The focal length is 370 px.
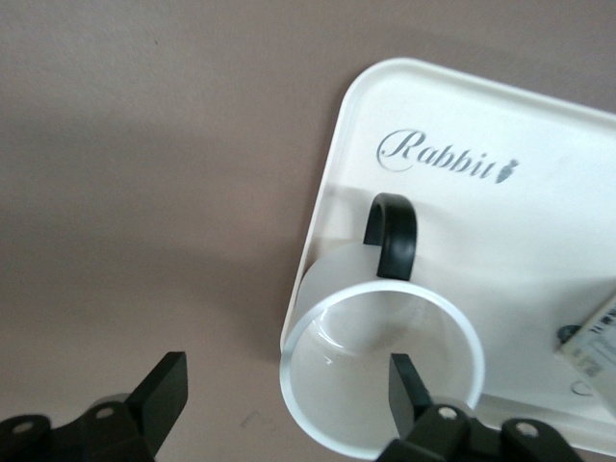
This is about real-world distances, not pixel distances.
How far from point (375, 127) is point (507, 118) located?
0.080 meters

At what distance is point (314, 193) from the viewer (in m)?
0.242

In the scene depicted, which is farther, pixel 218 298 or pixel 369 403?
pixel 218 298

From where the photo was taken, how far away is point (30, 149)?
23.9 centimetres

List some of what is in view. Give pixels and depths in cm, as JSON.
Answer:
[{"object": "cup", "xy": [380, 319], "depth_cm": 25.6}]

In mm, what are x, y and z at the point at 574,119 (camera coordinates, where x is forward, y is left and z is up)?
(224, -159, 70)

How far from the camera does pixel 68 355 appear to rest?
27.6 centimetres

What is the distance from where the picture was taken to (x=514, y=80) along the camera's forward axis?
222 millimetres

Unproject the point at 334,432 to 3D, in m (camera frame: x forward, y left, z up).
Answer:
(0.191, -0.012, -0.102)

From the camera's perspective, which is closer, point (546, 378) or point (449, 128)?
point (449, 128)

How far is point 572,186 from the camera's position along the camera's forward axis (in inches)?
9.23

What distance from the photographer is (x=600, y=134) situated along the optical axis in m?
0.226

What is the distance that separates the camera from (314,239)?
243 millimetres

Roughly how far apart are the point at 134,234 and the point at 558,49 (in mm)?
289

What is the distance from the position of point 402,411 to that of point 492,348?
170 mm

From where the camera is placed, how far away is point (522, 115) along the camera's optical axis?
0.733 feet

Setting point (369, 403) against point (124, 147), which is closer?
point (369, 403)

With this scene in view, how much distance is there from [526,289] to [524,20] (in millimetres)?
168
